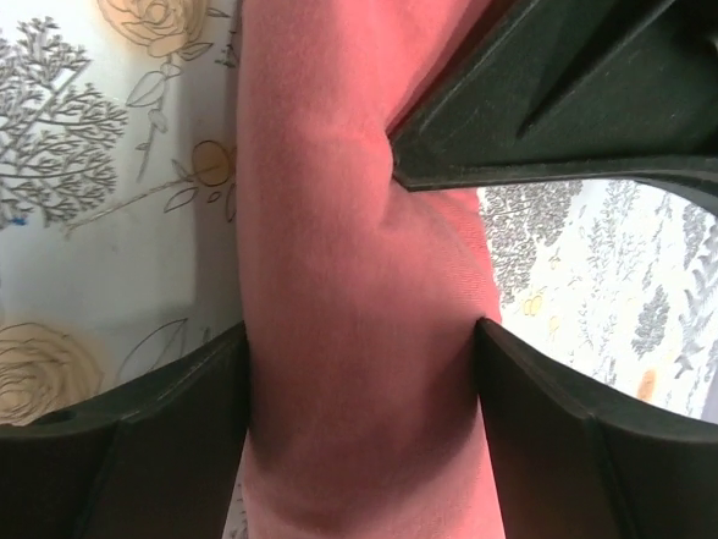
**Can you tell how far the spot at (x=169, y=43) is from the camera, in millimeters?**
122

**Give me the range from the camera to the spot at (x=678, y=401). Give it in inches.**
17.1

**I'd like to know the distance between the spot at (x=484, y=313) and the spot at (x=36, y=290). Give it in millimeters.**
117

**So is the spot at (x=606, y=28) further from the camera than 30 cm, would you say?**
no

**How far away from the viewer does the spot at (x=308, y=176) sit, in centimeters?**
11.1

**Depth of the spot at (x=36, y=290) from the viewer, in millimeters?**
117

